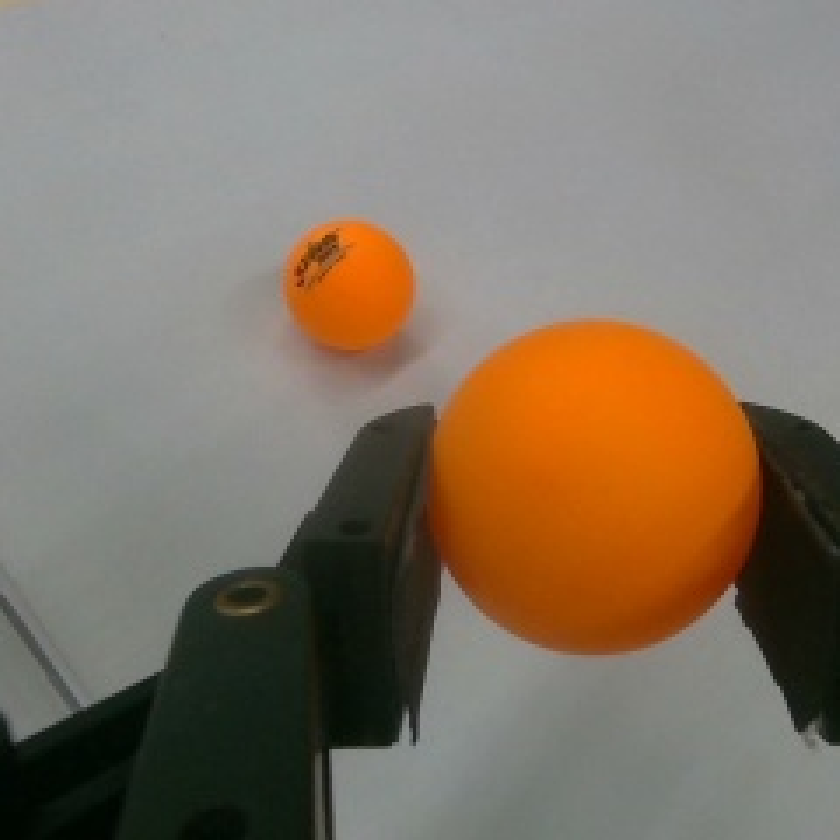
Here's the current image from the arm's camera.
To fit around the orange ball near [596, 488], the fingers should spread 3.3 cm.
